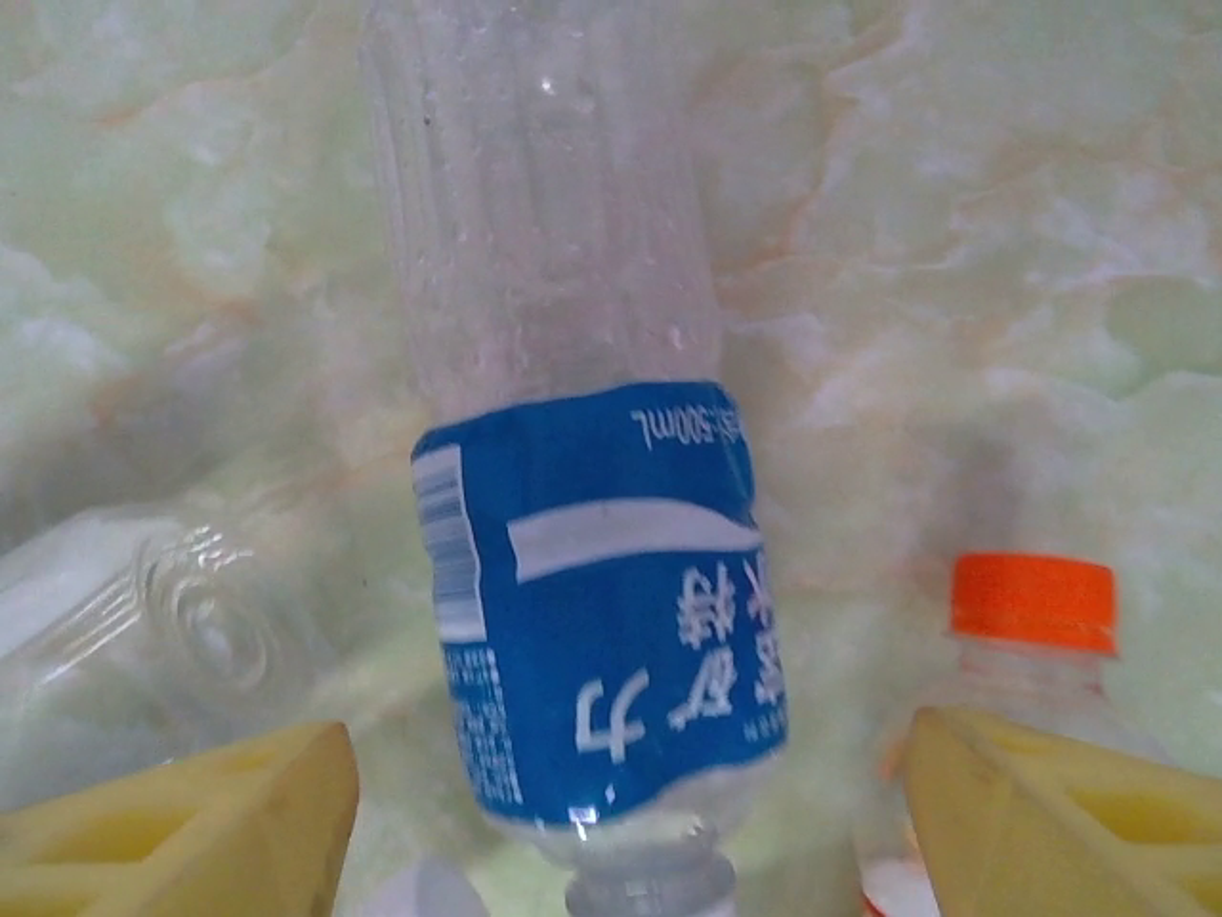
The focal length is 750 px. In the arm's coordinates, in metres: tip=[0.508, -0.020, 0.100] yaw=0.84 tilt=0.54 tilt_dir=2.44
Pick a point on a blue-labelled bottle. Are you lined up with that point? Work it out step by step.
Blue-labelled bottle: at (604, 593)
Where the gripper would land: (632, 711)
Error right in the picture ≈ -0.004 m
Error up in the picture ≈ 0.018 m
Picture right, in the arm's axes = (cos(yaw), sin(yaw)) = (cos(0.84), sin(0.84)) = (0.667, 0.745)
Picture up, in the arm's axes = (-sin(yaw), cos(yaw)) = (-0.745, 0.667)
Move = error right × picture right + error up × picture up = -0.004 × (0.667, 0.745) + 0.018 × (-0.745, 0.667) = (-0.016, 0.009) m
Goal = tip + move = (0.508, -0.020) + (-0.016, 0.009) = (0.492, -0.011) m
Length of the move = √((-0.016)² + 0.009²) = 0.018 m
Lined up (within 0.02 m)? 0.018 < 0.02, so yes
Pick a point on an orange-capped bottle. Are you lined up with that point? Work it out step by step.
Orange-capped bottle: at (1033, 610)
Where the gripper would land: (632, 711)
Error right in the picture ≈ 0.078 m
Error up in the picture ≈ 0.010 m
Picture right, in the arm's axes = (cos(yaw), sin(yaw)) = (cos(0.84), sin(0.84)) = (0.667, 0.745)
Picture up, in the arm's axes = (-sin(yaw), cos(yaw)) = (-0.745, 0.667)
Move = error right × picture right + error up × picture up = 0.078 × (0.667, 0.745) + 0.010 × (-0.745, 0.667) = (0.045, 0.065) m
Goal = tip + move = (0.508, -0.020) + (0.045, 0.065) = (0.553, 0.045) m
Length of the move = √(0.045² + 0.065²) = 0.079 m
Lined up (within 0.02 m)? 0.079 ≥ 0.02, so no
